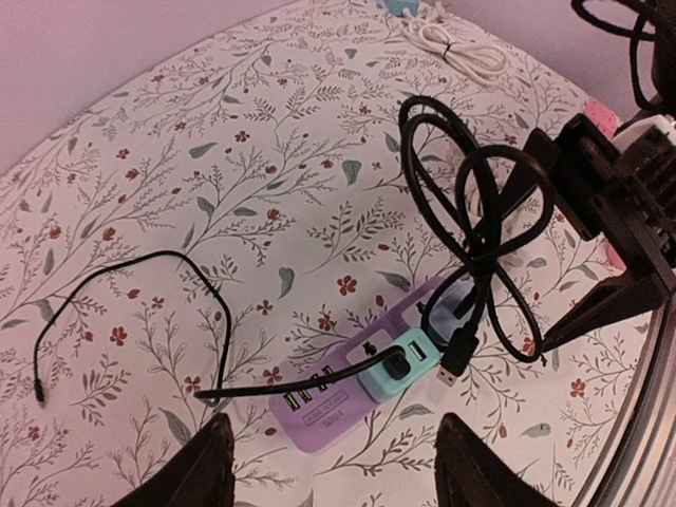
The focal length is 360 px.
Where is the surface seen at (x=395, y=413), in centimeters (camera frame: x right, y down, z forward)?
(4.5, 12.1, 24.4)

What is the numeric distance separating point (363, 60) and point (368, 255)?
0.30 meters

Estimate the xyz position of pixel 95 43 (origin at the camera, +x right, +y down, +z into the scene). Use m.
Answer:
(-0.308, -0.265, 0.343)

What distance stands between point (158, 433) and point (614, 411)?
0.39 m

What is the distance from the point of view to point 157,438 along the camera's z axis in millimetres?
223

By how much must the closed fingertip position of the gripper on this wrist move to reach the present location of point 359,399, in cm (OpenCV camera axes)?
(1.6, 4.6, 12.8)

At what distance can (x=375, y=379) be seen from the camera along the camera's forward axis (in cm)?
18.8

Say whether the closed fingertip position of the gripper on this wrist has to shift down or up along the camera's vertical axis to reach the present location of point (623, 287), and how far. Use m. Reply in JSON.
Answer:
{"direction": "up", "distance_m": 0.032}

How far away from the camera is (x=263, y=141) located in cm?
36.5

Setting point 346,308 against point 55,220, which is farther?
point 55,220

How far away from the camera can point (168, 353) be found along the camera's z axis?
256 millimetres

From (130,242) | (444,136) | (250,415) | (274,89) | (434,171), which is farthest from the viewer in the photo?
(274,89)

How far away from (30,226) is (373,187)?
1.246 feet

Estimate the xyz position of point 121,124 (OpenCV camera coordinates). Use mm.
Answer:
(-263, -155, 377)

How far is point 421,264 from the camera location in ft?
0.99

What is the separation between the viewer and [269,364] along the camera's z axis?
257 mm

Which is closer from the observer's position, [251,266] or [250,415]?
[250,415]

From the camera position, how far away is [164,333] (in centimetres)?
26.3

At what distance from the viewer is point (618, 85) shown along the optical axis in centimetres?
45.9

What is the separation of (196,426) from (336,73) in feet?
1.38

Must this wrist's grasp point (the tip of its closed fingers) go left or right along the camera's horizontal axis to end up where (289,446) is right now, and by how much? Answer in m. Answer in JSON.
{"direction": "left", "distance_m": 0.031}

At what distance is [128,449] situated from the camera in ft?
0.71

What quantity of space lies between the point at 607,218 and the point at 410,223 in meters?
0.18

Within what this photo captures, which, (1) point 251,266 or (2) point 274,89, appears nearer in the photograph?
(1) point 251,266

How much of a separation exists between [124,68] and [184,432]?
1.522 feet

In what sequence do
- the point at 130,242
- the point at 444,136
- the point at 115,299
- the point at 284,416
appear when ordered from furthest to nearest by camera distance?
the point at 444,136
the point at 130,242
the point at 115,299
the point at 284,416

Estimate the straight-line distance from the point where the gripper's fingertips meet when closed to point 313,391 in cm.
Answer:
13.6
